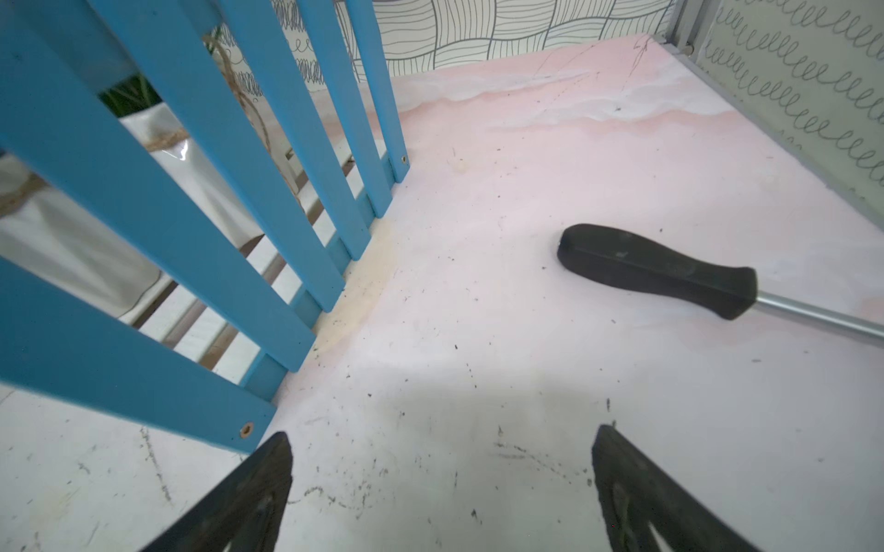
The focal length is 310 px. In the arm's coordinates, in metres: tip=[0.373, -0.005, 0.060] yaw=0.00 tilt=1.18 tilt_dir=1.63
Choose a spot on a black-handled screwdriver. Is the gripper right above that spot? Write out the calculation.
Black-handled screwdriver: at (615, 257)
Going straight down, the gripper lands at: (453, 476)
Offset right in the image: about 0.087 m
Offset up in the image: about 0.085 m
Image right, in the arm's axes = (cos(yaw), sin(yaw)) = (cos(0.00), sin(0.00)) = (1.000, 0.000)
Image up, in the arm's axes = (-sin(yaw), cos(yaw)) = (0.000, 1.000)
Move = offset right * image right + offset up * image up = 0.087 * (1.000, 0.000) + 0.085 * (0.000, 1.000) = (0.087, 0.085) m
New position = tip + move = (0.373, -0.005) + (0.087, 0.085) = (0.460, 0.080) m
Length of the move = sqrt(0.087^2 + 0.085^2) = 0.122 m
Lined up (within 0.02 m)? 0.122 >= 0.02, so no
